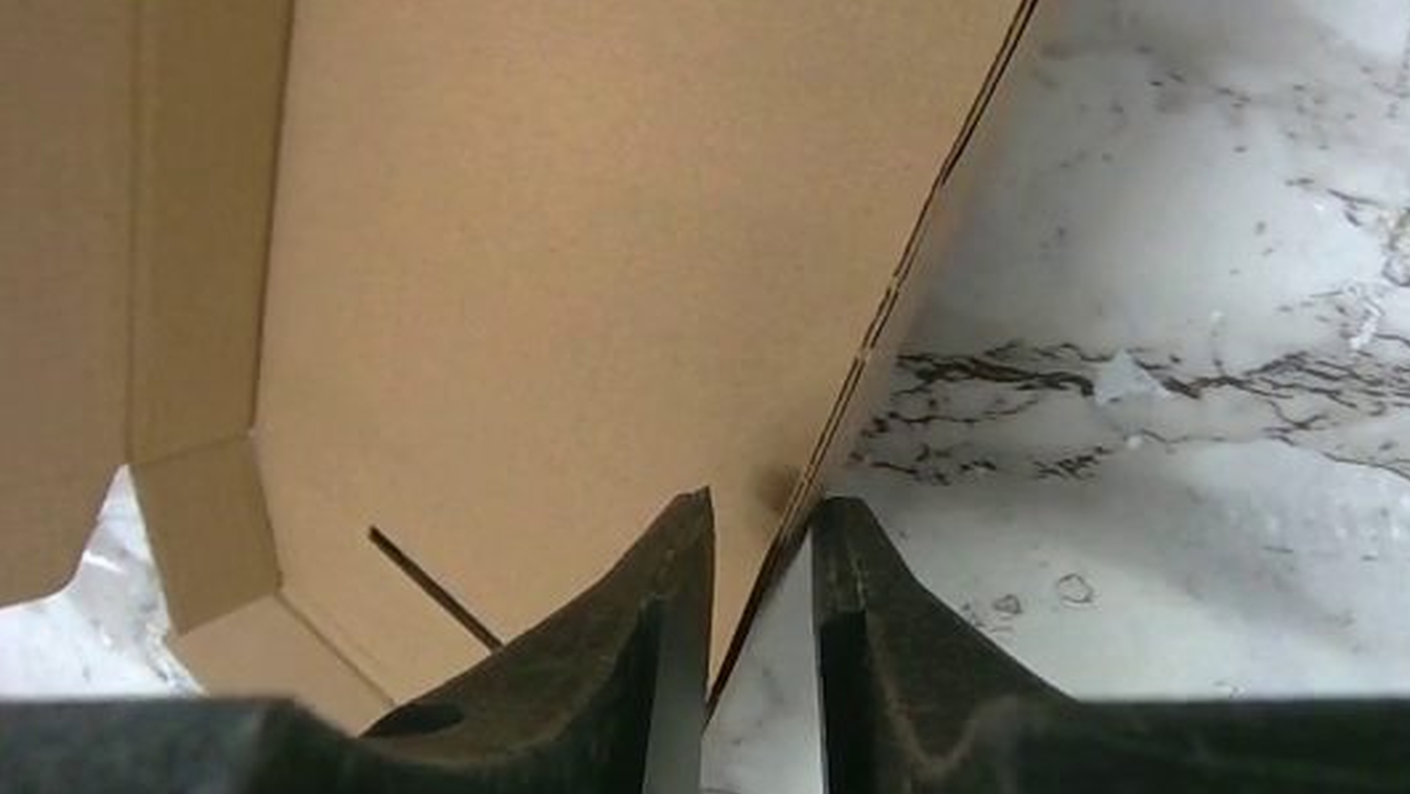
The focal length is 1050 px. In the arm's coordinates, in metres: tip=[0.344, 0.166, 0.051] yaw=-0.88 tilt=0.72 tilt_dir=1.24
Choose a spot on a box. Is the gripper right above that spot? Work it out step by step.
Box: at (476, 134)
Spot straight below the gripper: (824, 461)
Offset right in the image ~ -0.066 m
Offset up in the image ~ 0.051 m
Image right, in the arm's axes = (cos(yaw), sin(yaw)) = (cos(-0.88), sin(-0.88)) = (0.637, -0.771)
Image up, in the arm's axes = (-sin(yaw), cos(yaw)) = (0.771, 0.637)
Move = offset right * image right + offset up * image up = -0.066 * (0.637, -0.771) + 0.051 * (0.771, 0.637) = (-0.003, 0.083) m
Goal = tip + move = (0.344, 0.166) + (-0.003, 0.083) = (0.341, 0.249) m
Distance to move = sqrt((-0.003)**2 + 0.083**2) = 0.083 m
Lined up (within 0.02 m)? 0.083 >= 0.02, so no
